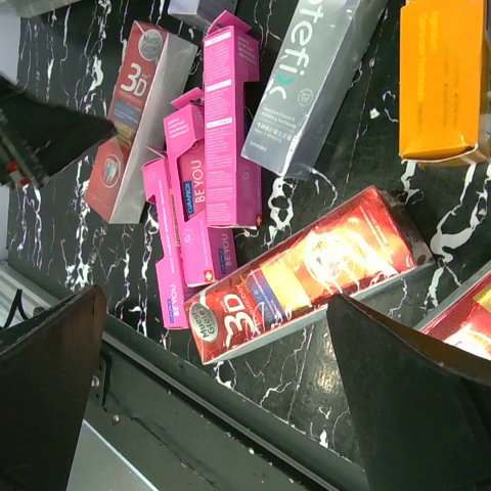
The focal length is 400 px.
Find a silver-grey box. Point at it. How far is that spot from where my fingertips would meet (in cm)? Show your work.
Where the fingertips would meet: pixel (212, 302), depth: about 14.9 cm
Silver-grey box: pixel (327, 38), depth: about 26.1 cm
Ahead = object depth - fingertip depth = 26.1 - 14.9 = 11.2 cm
Right of the fingertips: about 7.5 cm
Down from the fingertips: about -15.9 cm
Straight-line distance = sqrt(ahead^2 + right^2 + down^2) = sqrt(11.2^2 + 7.5^2 + (-15.9)^2) = 20.8 cm
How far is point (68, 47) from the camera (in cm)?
54.0
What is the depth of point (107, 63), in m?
0.482
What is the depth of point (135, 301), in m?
0.468
